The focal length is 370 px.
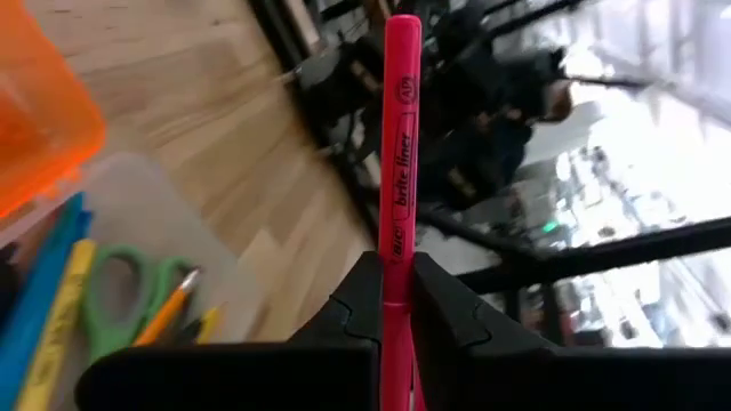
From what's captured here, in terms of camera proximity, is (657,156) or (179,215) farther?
(657,156)

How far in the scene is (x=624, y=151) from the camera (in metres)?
3.301

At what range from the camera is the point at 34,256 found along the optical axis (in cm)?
17.4

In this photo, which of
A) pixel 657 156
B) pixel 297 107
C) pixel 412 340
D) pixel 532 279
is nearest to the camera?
pixel 412 340

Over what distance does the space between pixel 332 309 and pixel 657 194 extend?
3.834m

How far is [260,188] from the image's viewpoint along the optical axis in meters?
0.374

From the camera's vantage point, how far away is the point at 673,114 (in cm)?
315.4

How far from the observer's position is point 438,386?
7.9 cm

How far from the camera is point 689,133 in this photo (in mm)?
3034

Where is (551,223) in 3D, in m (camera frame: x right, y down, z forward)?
(1.742, 0.123, 3.503)

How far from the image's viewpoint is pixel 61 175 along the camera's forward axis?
176 millimetres

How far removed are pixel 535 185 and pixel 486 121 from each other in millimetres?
3704

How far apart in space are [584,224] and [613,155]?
68.2 centimetres

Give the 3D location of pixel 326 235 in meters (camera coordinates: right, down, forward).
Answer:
(-0.053, 0.032, 0.473)

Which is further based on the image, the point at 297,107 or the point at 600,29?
the point at 600,29

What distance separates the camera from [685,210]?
288.6 centimetres

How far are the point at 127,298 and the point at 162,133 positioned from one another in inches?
5.16

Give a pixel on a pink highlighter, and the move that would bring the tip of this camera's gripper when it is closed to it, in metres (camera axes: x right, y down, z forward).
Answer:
(399,171), offset (-0.002, -0.029, -0.016)
